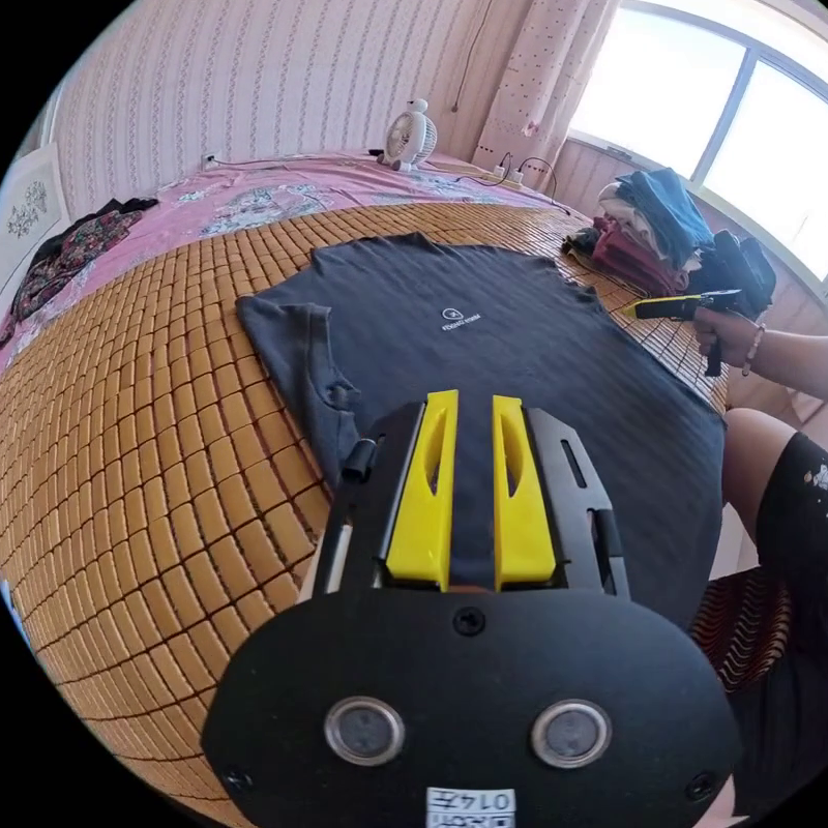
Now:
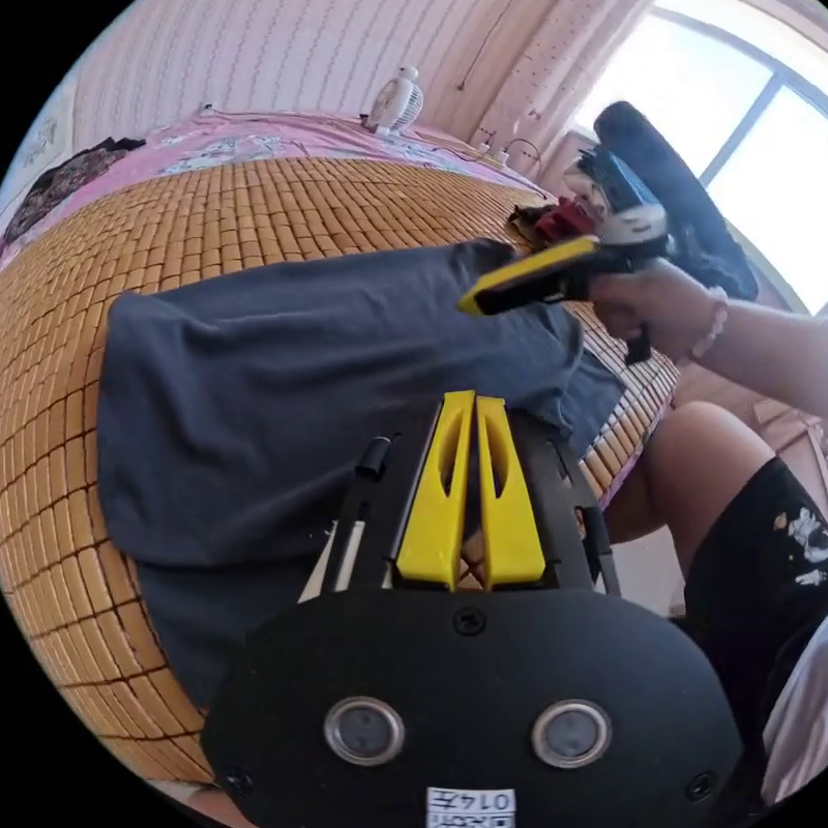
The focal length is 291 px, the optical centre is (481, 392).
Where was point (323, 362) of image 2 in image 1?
hidden
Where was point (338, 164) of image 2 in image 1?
[396, 211]
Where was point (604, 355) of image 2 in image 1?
[679, 369]
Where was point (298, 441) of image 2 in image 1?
hidden
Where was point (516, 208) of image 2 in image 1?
[568, 238]
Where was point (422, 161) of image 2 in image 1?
[459, 197]
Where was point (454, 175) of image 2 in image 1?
[493, 207]
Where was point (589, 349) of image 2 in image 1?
[669, 366]
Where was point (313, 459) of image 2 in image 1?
hidden
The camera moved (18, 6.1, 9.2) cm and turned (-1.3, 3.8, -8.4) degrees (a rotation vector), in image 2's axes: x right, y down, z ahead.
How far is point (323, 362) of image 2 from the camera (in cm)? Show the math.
In image 1: hidden, so can't triangulate
Depth ≈ 24.6 cm
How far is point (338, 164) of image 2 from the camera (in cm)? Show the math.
In image 1: (396, 211)
Lens distortion: too large to triangulate
Depth ≈ 58.5 cm
